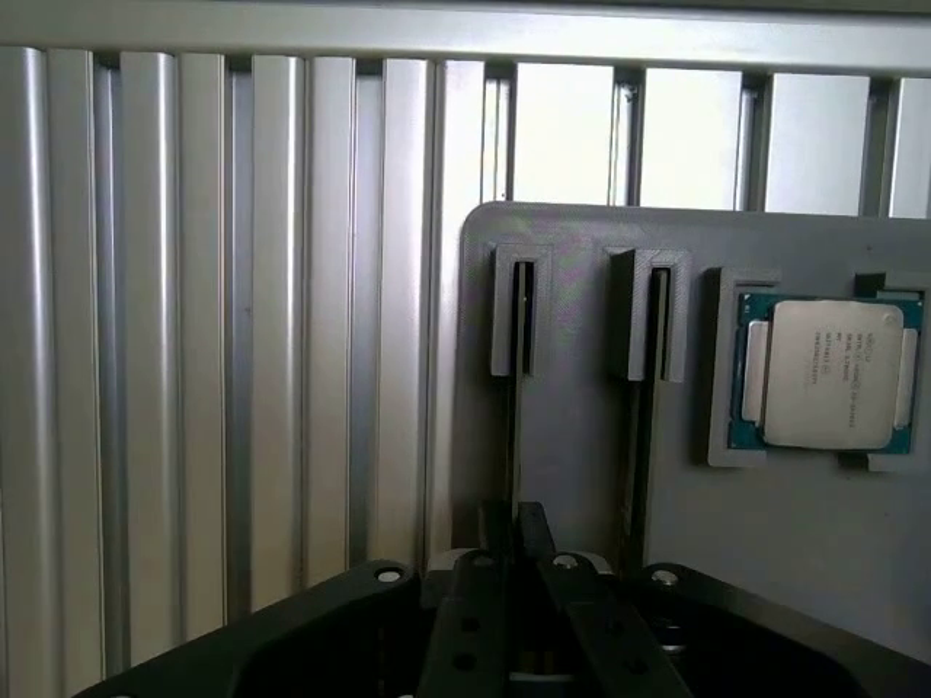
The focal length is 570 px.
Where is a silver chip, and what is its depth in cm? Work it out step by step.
Pixel: (835, 349)
Endpoints: (826, 448), (840, 302)
Span in pixels = √((840 − 826)² + (448 − 302)²) = 147 px
Real span ≈ 4.1 cm
Depth = focal length × real span / span in pixels = 570 × 4.1 / 147 = 15.9 cm
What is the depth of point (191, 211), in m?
0.175
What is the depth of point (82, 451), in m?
0.180
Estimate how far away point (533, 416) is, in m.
0.172
